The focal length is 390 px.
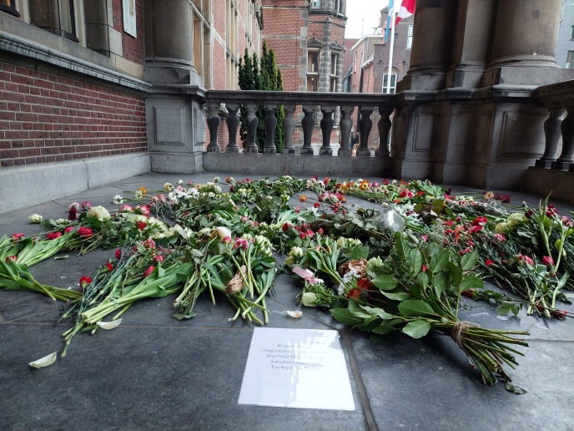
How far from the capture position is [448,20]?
5676mm

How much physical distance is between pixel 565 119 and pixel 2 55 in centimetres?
585

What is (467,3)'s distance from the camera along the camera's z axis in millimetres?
5281

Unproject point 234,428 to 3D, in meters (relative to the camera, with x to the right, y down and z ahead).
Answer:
(-0.13, 0.55, 0.99)

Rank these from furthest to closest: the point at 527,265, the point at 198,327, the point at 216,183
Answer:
the point at 216,183 > the point at 527,265 > the point at 198,327

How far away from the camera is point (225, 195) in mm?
3445

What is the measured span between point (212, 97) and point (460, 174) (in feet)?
13.7

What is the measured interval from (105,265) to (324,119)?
5.18 metres

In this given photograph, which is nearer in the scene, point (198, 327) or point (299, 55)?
point (198, 327)

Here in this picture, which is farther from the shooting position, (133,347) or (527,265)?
(527,265)

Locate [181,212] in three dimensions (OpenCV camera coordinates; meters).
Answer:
(-0.84, -0.02, 3.08)

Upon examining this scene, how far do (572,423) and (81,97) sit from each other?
490 cm

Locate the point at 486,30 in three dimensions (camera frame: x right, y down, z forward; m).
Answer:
(2.77, -2.56, 5.35)

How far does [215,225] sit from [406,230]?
48.1 inches

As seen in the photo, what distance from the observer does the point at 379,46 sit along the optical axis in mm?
40594

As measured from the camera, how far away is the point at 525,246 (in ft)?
7.63

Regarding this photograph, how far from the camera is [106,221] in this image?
7.90 feet

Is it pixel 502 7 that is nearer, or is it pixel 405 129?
pixel 502 7

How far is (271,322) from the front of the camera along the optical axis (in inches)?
60.5

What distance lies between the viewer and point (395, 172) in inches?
258

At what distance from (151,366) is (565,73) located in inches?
235

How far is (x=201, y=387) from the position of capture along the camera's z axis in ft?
3.76

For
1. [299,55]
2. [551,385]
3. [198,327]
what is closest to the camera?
[551,385]
